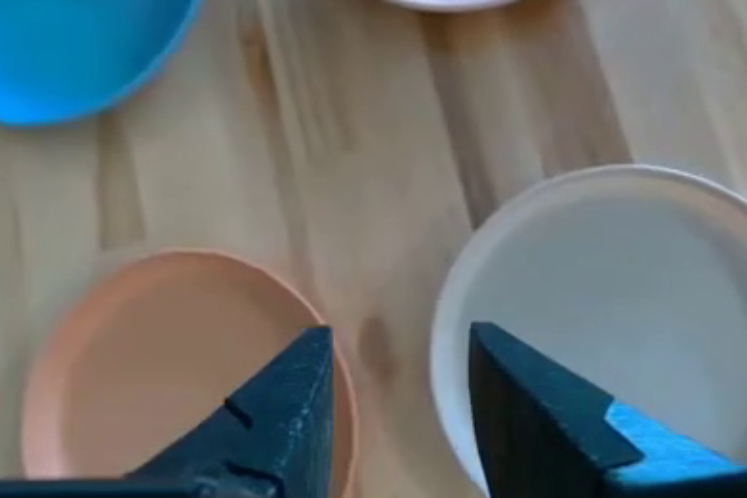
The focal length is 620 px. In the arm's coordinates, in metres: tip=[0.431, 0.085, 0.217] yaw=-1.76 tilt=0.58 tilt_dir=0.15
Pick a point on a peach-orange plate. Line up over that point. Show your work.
Peach-orange plate: pixel (183, 323)
Where the gripper would land: (457, 358)
Error right in the image ≈ -0.151 m
Error up in the image ≈ 0.020 m
Image right, in the arm's axes = (cos(yaw), sin(yaw)) = (cos(-1.76), sin(-1.76)) = (-0.188, -0.982)
Image up, in the arm's axes = (-sin(yaw), cos(yaw)) = (0.982, -0.188)
Move = error right × image right + error up × image up = -0.151 × (-0.188, -0.982) + 0.020 × (0.982, -0.188) = (0.048, 0.145) m
Goal = tip + move = (0.431, 0.085) + (0.048, 0.145) = (0.479, 0.230) m
Length of the move = √(0.048² + 0.145²) = 0.153 m
Already lined up (within 0.02 m)? 0.153 ≥ 0.02, so no
